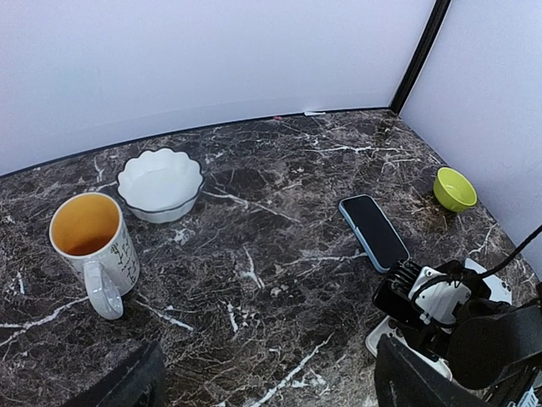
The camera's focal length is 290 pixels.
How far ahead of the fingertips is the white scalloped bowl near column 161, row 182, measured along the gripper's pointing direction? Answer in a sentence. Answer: For the fingertips to be even with the white scalloped bowl near column 161, row 182, the arm must advance 14.8 in.
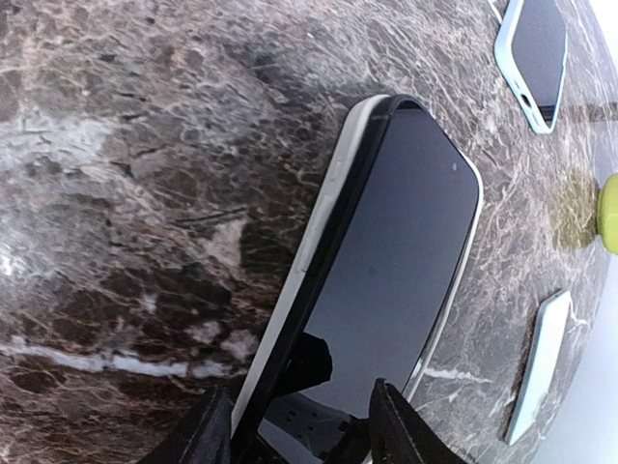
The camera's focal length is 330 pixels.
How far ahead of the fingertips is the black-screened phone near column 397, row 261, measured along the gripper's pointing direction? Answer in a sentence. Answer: For the fingertips to be even with the black-screened phone near column 397, row 261, the arm must advance 1.5 in.
